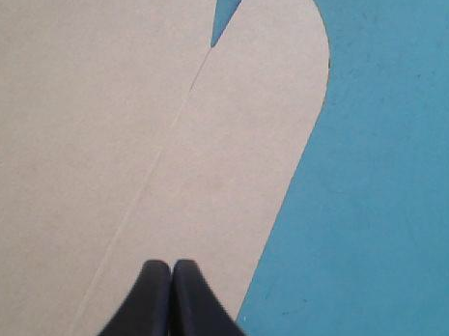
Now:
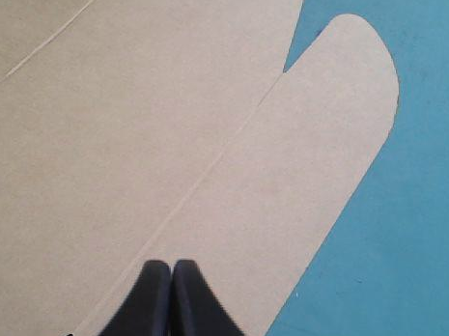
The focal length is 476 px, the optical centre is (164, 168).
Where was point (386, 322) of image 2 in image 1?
out of view
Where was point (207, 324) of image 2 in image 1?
on the gripper
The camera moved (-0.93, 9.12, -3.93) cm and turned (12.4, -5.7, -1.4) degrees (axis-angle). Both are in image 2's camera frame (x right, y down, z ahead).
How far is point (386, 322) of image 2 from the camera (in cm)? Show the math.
Match in image 1: out of view, so can't triangulate
Depth ≈ 33.4 cm
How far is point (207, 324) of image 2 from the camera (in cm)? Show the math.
Match in image 1: it moves with the camera, so can't triangulate
Depth ≈ 8.8 cm
